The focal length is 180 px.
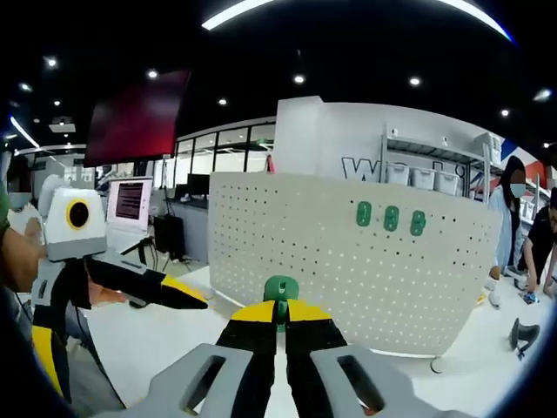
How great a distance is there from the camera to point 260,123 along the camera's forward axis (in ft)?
12.034

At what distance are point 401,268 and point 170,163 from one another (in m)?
6.557

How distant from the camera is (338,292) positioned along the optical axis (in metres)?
0.338

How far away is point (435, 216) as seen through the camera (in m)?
0.237

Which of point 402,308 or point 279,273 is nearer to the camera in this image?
point 402,308

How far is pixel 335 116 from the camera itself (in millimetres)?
2486

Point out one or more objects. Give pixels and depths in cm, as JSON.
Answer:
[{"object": "white pegboard mounting plate", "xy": [348, 270], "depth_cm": 32.5}]

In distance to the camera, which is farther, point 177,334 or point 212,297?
point 212,297

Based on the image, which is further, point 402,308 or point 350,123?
point 350,123

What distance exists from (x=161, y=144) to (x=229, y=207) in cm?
34.6

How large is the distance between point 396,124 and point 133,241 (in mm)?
3099

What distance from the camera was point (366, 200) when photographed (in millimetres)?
296

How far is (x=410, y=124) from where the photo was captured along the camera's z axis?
198.4 centimetres

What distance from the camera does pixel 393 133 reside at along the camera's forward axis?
1.675 metres

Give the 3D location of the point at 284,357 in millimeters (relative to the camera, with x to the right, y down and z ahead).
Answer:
(6, 304, 307)

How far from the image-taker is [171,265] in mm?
2047

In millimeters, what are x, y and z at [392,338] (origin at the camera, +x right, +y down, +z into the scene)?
(247, 273, 283)

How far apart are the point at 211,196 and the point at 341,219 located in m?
0.346
